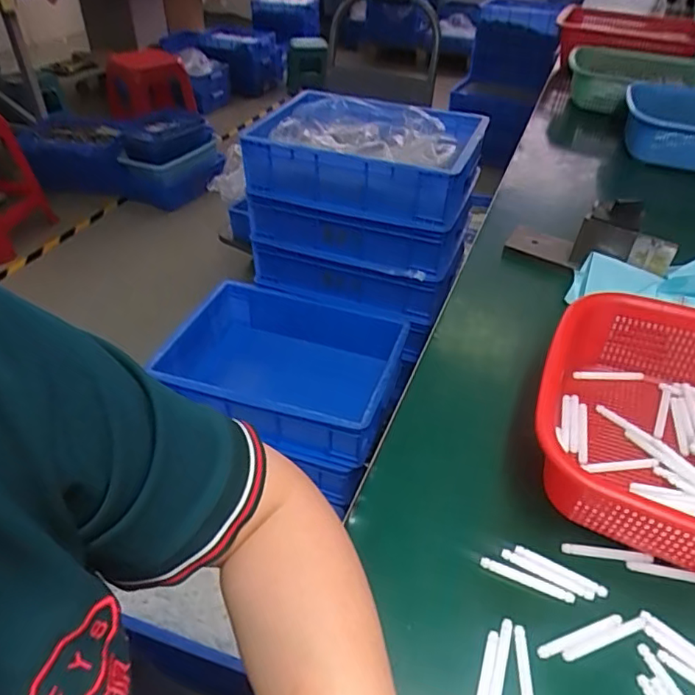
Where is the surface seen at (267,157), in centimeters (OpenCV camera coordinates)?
(-14.5, -34.3, 100.4)

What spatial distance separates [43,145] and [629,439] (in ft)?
8.297

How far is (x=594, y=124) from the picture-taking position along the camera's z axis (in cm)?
100.7

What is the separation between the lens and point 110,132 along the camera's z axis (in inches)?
86.88

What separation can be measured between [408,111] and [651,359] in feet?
2.518

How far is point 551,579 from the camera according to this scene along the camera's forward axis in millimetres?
356

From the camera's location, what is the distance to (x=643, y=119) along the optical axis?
2.594 ft

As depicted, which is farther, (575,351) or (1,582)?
(575,351)

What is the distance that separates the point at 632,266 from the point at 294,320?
0.724 m

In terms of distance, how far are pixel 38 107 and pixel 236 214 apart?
1294mm

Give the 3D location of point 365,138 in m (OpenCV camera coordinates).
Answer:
(0.035, -0.410, 1.090)

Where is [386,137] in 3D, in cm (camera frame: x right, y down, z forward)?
(7.9, -42.0, 110.9)

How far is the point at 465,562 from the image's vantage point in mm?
362

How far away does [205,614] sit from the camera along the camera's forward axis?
0.871 meters

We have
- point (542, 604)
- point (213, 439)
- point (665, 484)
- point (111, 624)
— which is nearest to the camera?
point (111, 624)

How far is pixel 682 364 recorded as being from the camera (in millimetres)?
459

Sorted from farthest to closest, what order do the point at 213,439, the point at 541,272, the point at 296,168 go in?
1. the point at 296,168
2. the point at 541,272
3. the point at 213,439

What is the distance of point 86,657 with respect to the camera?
22.0 centimetres

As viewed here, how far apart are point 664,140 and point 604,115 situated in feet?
0.706

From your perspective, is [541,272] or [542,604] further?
[541,272]

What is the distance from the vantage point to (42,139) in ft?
7.466

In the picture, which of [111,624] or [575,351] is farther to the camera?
[575,351]

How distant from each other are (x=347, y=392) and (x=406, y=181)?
45.1 centimetres
